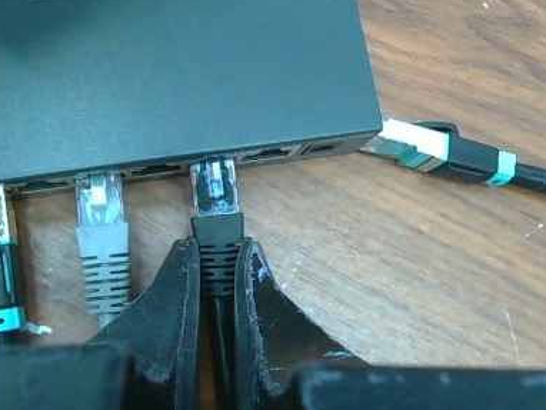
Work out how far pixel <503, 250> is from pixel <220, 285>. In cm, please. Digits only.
9

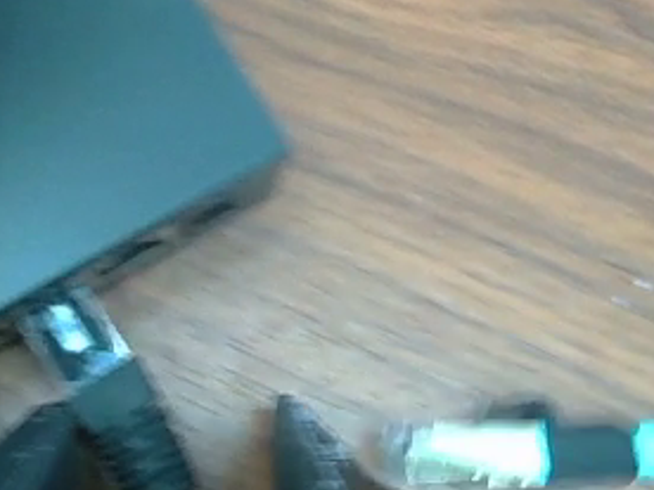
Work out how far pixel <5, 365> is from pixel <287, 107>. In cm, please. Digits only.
7

